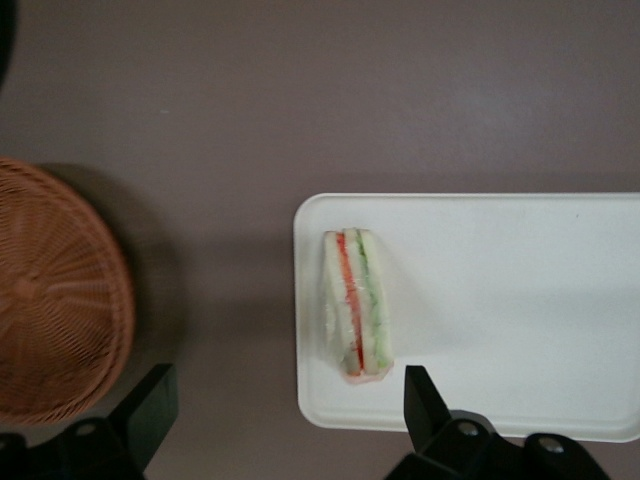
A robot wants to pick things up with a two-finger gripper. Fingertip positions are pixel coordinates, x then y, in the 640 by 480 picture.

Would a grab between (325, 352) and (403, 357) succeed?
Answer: Yes

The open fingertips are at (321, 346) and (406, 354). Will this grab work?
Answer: Yes

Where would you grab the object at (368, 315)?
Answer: [[317, 337], [412, 344]]

